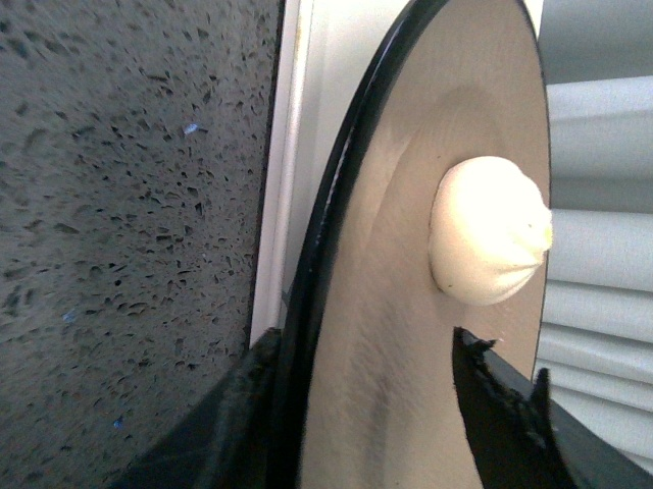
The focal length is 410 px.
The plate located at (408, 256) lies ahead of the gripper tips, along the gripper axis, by 4.2 cm.
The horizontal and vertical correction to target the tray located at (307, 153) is 1.4 cm to the left and 3.4 cm up.
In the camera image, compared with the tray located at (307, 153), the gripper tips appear lower.
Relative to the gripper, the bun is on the right.
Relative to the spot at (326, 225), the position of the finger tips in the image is lower.
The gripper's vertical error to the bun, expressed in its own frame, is 0.7 cm up.
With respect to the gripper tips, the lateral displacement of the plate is 2.0 cm to the right.
